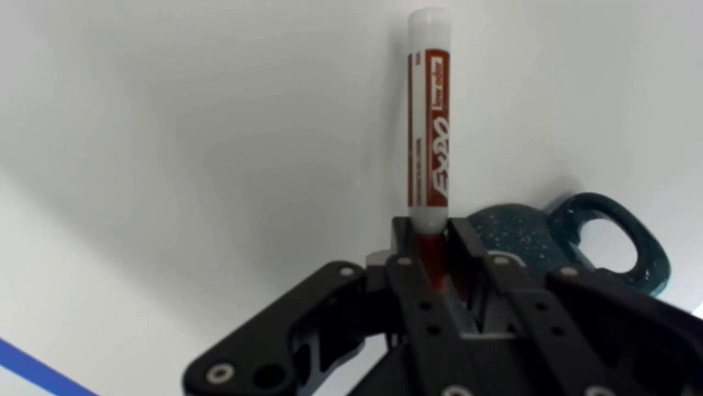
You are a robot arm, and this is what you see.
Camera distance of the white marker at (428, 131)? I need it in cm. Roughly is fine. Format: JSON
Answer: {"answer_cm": 16}
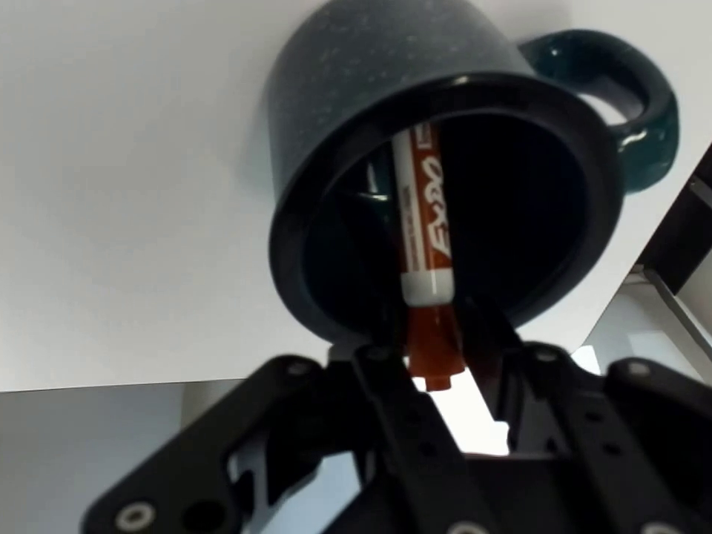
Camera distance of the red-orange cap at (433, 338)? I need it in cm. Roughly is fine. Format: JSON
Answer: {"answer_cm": 17}
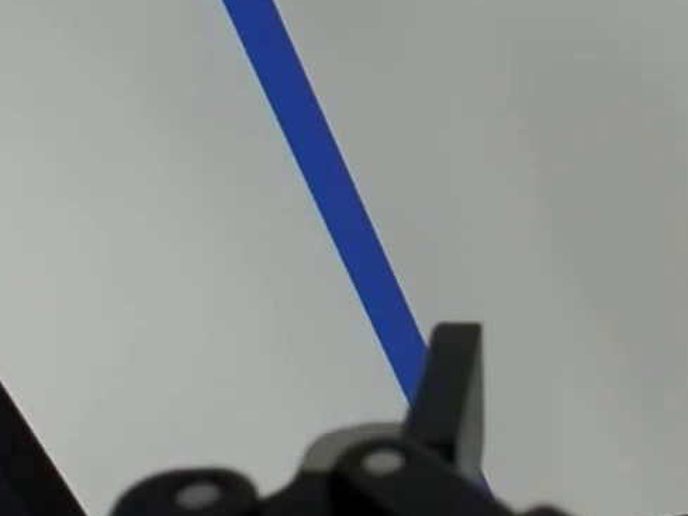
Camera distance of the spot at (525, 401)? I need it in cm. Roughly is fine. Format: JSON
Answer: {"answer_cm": 54}
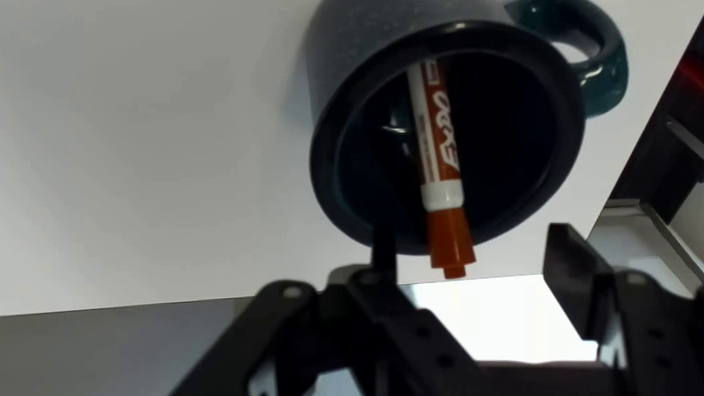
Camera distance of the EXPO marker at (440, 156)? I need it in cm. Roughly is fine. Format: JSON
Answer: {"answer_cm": 19}
